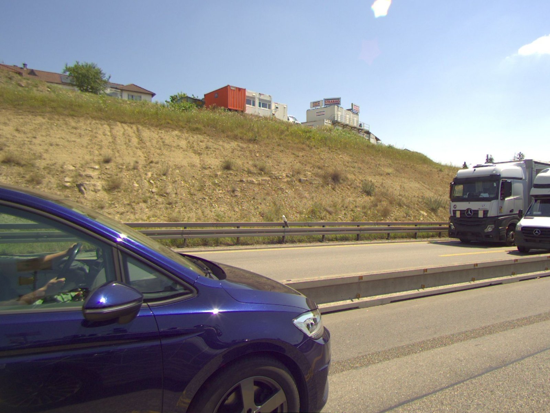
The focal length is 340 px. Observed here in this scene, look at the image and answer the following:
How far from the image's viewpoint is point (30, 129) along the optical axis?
60.8 ft

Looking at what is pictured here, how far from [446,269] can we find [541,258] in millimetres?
3788

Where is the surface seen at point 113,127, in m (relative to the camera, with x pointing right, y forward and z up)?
(-9.88, 21.46, 4.66)

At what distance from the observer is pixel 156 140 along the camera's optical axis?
71.1 ft

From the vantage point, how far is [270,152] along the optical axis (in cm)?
2531

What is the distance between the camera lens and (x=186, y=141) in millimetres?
23055

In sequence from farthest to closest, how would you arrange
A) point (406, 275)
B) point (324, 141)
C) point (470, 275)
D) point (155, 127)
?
point (324, 141) → point (155, 127) → point (470, 275) → point (406, 275)

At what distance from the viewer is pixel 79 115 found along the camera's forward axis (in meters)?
21.5

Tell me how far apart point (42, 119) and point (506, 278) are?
22936 millimetres

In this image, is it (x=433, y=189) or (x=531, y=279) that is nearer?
(x=531, y=279)

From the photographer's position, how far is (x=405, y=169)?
3162 cm

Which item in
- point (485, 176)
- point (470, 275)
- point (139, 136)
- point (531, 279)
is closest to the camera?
point (470, 275)

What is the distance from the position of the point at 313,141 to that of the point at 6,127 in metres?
20.4

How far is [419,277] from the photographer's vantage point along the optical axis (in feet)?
19.5

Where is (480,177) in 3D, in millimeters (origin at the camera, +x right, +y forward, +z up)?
(9762, 15545, 1335)

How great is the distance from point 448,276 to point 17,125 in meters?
21.5

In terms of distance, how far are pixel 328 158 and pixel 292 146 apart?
3.17m

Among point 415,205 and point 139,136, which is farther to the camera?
point 415,205

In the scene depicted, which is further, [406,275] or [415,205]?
[415,205]

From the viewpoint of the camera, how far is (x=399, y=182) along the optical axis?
92.1 feet

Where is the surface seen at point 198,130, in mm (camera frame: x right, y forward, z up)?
(-5481, 24734, 5269)

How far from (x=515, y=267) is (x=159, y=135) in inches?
814

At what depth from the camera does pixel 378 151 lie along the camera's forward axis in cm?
3284
